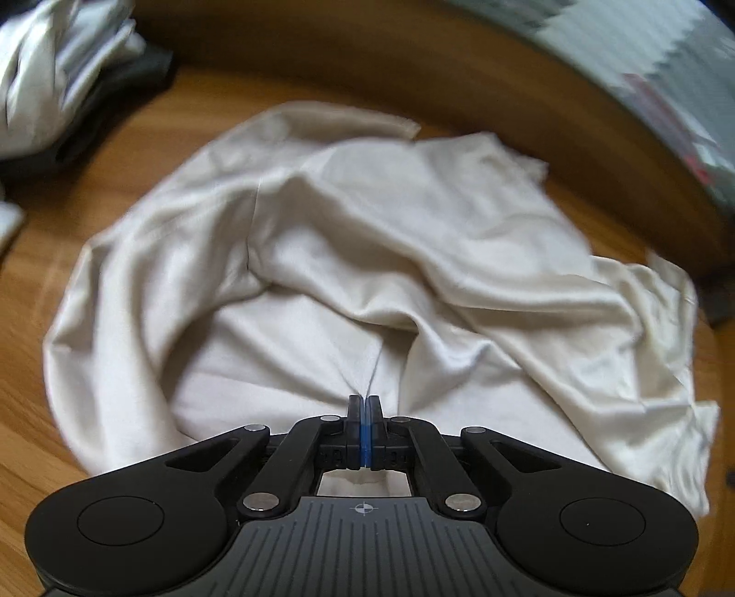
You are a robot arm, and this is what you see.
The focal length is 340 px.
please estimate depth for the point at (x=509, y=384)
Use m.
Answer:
0.202 m
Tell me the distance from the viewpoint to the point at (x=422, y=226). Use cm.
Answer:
22.1 cm
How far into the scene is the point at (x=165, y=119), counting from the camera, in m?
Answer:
0.212 m
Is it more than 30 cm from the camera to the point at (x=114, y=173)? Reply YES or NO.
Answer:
NO
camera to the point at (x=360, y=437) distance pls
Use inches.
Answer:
4.2 in
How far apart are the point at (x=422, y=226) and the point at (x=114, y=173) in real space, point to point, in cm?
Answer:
22.6 cm
